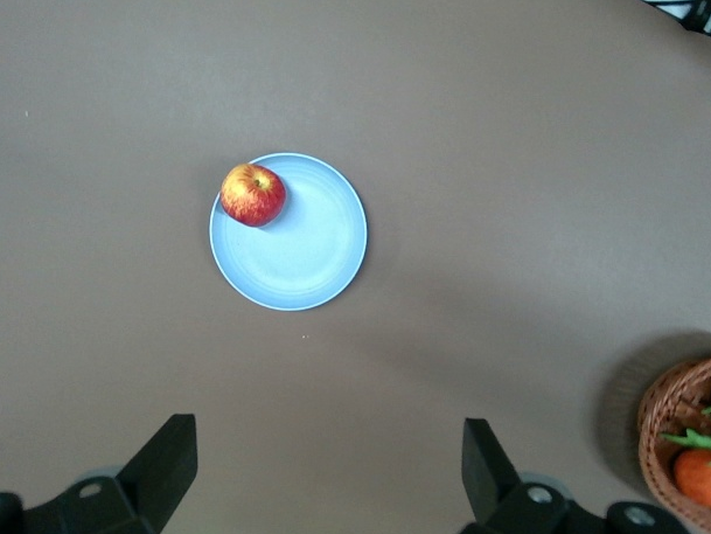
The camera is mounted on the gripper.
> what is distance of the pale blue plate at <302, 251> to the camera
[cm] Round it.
60 cm.
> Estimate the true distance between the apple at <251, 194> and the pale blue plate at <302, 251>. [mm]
110 mm.
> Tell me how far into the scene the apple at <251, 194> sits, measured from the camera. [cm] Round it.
53 cm.
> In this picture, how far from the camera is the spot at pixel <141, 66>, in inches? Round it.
23 in.
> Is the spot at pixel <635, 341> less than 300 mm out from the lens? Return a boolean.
False
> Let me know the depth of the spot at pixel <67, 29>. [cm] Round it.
57 cm.
